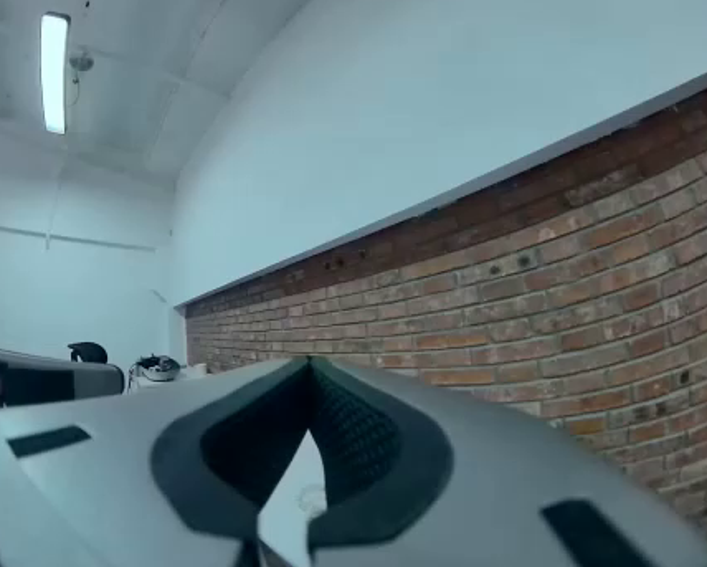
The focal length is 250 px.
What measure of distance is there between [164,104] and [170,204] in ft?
5.03

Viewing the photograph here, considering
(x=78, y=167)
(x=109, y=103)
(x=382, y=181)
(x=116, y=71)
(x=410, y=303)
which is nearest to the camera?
(x=382, y=181)

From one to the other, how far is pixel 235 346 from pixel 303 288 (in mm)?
880

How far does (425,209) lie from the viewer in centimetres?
75.4

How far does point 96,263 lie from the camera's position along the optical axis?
6.610ft

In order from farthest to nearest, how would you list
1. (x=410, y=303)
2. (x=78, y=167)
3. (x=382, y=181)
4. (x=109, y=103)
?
(x=78, y=167), (x=109, y=103), (x=410, y=303), (x=382, y=181)

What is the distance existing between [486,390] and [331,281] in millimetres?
717

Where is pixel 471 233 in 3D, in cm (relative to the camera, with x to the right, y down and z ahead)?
(36.9, -14.2, 74.9)

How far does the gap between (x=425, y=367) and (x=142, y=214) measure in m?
3.58

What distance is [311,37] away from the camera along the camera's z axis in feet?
3.32

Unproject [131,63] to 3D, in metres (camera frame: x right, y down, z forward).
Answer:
(-1.824, -1.798, 1.065)

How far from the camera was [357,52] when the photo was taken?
0.81 m

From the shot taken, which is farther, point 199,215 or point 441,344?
point 199,215

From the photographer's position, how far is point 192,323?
7.879ft

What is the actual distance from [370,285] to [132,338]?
2.96m

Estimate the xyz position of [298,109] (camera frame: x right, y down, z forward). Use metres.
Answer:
(-0.260, -0.883, 1.060)

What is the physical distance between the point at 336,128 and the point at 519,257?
814mm

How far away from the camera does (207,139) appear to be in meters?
2.03

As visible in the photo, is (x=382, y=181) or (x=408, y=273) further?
(x=408, y=273)

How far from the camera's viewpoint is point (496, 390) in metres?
0.70

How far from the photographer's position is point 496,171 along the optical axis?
0.58 metres

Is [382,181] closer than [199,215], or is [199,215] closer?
[382,181]

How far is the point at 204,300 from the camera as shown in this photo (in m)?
2.15
